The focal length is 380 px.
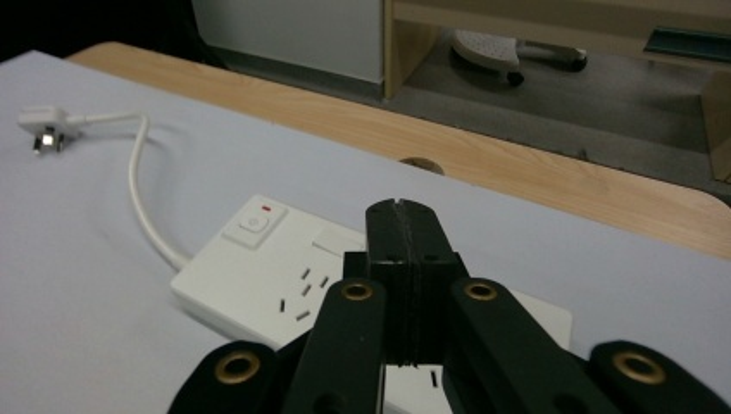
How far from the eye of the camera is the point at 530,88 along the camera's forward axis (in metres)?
1.69

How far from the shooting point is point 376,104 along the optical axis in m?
1.56

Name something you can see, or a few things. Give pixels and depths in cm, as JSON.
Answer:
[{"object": "rocker switch", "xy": [254, 223], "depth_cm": 24.7}]

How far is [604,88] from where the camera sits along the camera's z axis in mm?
1679

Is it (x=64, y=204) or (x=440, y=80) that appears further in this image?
(x=440, y=80)

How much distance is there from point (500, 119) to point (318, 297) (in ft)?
4.88

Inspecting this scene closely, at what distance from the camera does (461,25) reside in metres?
1.30

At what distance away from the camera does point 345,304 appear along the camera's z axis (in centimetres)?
6.9

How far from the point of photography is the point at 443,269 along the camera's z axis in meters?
0.08

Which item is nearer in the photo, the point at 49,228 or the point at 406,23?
the point at 49,228

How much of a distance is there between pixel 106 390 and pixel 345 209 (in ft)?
0.60

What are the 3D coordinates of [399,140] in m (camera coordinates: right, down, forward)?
(0.036, -0.068, 0.389)

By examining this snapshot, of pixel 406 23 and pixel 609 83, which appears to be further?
pixel 609 83

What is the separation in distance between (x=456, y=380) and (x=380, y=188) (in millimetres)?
238

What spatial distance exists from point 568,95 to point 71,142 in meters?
1.79

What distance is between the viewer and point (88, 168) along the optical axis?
0.33 meters

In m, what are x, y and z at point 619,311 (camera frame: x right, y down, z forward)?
(0.156, 0.064, 0.227)

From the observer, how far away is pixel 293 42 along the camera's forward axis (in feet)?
5.03
